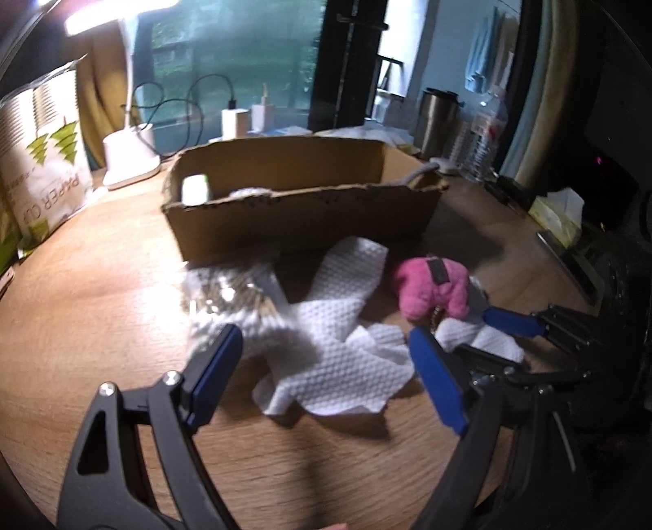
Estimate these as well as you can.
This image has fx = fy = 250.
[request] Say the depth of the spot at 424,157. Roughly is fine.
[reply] 19 inches
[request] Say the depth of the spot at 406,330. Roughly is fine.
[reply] 7 inches
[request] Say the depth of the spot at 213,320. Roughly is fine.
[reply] 5 inches
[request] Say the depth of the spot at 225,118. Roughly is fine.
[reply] 13 inches
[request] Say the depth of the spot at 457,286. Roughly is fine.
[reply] 7 inches
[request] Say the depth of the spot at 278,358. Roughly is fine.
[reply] 6 inches
